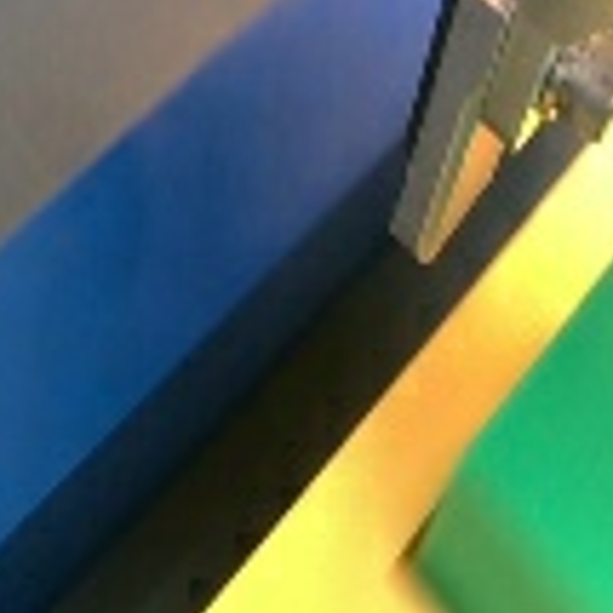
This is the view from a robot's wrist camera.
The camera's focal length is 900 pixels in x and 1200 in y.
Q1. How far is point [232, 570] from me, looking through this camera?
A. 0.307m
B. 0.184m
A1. B

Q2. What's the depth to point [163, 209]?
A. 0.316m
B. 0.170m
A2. B

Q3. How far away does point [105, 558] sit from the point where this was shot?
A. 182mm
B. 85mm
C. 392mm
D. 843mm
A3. A

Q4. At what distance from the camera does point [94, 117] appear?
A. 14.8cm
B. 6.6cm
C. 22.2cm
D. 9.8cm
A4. C

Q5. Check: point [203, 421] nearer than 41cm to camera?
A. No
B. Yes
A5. B

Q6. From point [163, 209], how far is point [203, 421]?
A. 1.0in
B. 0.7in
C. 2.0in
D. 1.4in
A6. D

